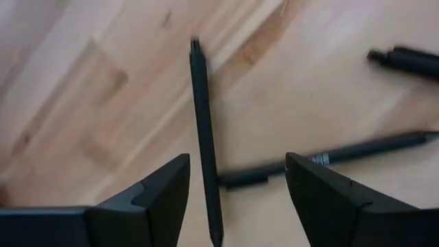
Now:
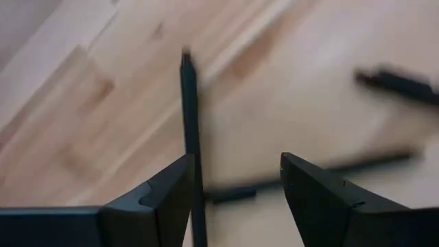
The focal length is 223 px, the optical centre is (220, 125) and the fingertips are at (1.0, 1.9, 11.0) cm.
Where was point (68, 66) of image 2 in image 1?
[83, 59]
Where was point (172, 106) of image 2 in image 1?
[185, 94]
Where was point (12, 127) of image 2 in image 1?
[37, 122]
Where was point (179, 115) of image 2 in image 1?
[191, 103]
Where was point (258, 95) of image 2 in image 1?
[268, 81]
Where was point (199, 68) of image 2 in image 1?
[208, 55]
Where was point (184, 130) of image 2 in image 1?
[196, 118]
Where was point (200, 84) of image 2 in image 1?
[210, 71]
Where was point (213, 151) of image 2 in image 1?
[226, 136]
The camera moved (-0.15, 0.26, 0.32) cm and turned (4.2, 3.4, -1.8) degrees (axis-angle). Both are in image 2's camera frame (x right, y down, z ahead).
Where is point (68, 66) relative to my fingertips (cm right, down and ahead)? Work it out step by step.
In image 1: (83, 59)
Lens distortion: small
With the camera's turn undone = (83, 59) rotated by (-4.2, -3.4, 1.8) degrees = (69, 70)
Shift in y = 70 − 66 = 4 px, too small to triangulate
Estimated depth ≈ 16.7 cm
Right of the camera = (x − centre x) × depth ÷ focal length = (68 − 220) × 16.7 ÷ 223 = -11.4 cm
Down from the camera = (y − centre y) × depth ÷ focal length = (66 − 125) × 16.7 ÷ 223 = -4.4 cm
Offset = (right, down, depth) − fingertips = (-11.4, -4.4, 16.7) − (1.0, 1.9, 11.0) = (-12.4, -6.3, 5.7) cm
Between the fingers? no
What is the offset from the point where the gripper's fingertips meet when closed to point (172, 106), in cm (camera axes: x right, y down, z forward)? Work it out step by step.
In image 1: (185, 94)
Lens distortion: small
With the camera's turn undone = (185, 94) rotated by (-4.2, -3.4, 1.8) degrees = (172, 109)
Shift in y = 109 − 106 = 3 px, too small to triangulate
Estimated depth ≈ 15.8 cm
Right of the camera = (x − centre x) × depth ÷ focal length = (172 − 220) × 15.8 ÷ 223 = -3.4 cm
Down from the camera = (y − centre y) × depth ÷ focal length = (106 − 125) × 15.8 ÷ 223 = -1.3 cm
Offset = (right, down, depth) − fingertips = (-3.4, -1.3, 15.8) − (1.0, 1.9, 11.0) = (-4.4, -3.2, 4.8) cm
Between the fingers? no
